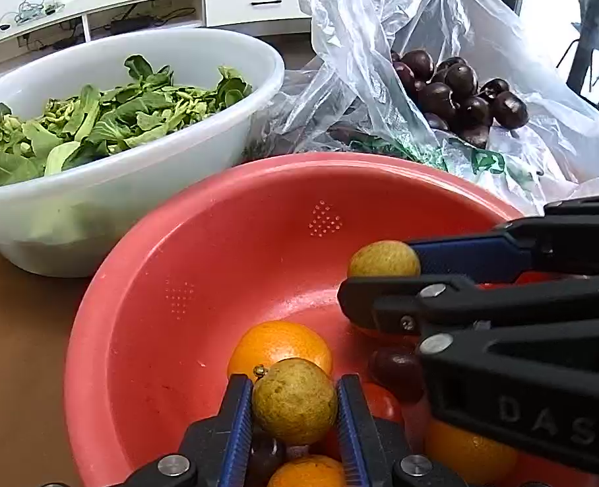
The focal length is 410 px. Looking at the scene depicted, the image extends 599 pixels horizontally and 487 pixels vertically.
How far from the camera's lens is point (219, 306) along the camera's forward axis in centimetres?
17.1

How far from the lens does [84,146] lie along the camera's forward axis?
193mm

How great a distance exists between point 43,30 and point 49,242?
188.0 cm

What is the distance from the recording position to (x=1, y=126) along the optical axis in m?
0.229

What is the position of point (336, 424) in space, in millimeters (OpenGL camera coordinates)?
(11, -51, -107)

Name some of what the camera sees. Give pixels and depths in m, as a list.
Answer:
- yellow-green fruit [294,401]: 0.101 m

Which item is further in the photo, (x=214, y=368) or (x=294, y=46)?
(x=294, y=46)

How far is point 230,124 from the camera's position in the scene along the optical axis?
16.2 centimetres

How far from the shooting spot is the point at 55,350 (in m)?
0.168

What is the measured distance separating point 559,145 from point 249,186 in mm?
250

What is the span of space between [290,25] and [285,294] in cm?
213.9

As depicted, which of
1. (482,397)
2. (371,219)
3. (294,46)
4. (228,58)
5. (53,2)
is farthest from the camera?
(294,46)

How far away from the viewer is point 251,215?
0.584 ft

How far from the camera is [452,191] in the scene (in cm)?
18.0

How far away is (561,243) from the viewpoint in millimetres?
117

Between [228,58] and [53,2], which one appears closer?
[228,58]

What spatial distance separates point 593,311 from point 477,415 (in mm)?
34

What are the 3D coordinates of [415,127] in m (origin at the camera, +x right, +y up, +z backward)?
(0.062, 0.063, -0.206)
